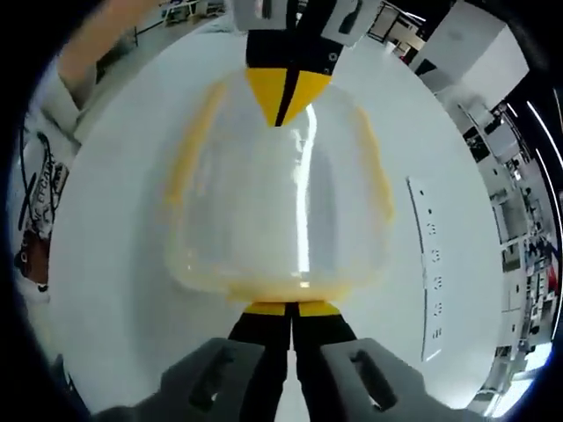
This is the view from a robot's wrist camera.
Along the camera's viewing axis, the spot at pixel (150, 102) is 0.192 metres out.
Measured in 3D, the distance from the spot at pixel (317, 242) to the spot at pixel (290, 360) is 0.119 metres.
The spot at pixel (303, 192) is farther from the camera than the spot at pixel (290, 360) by 0.063 metres.
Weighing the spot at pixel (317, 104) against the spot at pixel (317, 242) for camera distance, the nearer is the spot at pixel (317, 242).
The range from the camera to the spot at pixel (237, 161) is 0.189 metres.
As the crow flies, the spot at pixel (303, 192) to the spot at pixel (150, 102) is 0.284 metres.
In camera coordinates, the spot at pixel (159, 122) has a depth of 0.184 metres.
